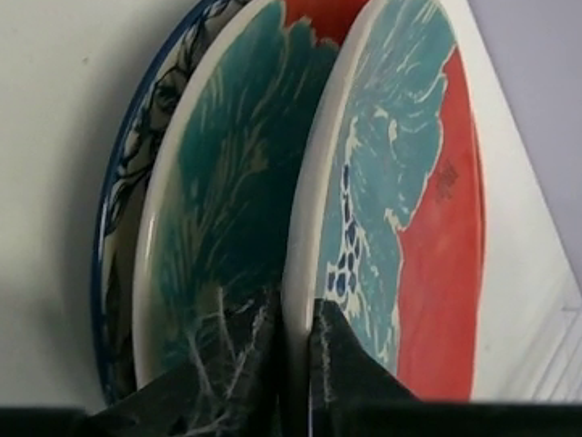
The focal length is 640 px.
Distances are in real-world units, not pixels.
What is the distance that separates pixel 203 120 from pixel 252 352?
8.5 centimetres

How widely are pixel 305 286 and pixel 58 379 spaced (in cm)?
8.9

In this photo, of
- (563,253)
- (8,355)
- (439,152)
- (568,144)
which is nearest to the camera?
(8,355)

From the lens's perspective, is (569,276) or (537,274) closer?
(537,274)

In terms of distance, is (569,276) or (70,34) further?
(569,276)

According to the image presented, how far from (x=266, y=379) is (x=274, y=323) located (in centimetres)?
1.9

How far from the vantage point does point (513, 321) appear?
1.547 ft

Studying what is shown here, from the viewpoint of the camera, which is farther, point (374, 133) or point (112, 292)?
point (374, 133)

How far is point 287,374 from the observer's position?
122 millimetres

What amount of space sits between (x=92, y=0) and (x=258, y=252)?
0.287 feet

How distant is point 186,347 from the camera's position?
17.5 centimetres

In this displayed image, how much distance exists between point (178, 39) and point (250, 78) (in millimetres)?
25

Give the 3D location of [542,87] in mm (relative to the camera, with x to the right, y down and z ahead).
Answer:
(165, -86, 410)

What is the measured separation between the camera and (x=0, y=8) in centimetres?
15.9

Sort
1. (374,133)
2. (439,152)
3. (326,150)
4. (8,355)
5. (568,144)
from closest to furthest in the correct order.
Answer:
1. (326,150)
2. (8,355)
3. (374,133)
4. (439,152)
5. (568,144)

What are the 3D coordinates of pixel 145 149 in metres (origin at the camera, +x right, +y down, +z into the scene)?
(-0.038, -0.018, 0.168)

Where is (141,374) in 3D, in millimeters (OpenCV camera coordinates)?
(-38, 40, 160)

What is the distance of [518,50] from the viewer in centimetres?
39.1

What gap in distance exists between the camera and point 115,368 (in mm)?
162

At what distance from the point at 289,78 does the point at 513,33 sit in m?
0.234

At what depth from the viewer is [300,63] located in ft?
0.671

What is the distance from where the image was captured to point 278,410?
0.122 m

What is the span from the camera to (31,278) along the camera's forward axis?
16.8cm
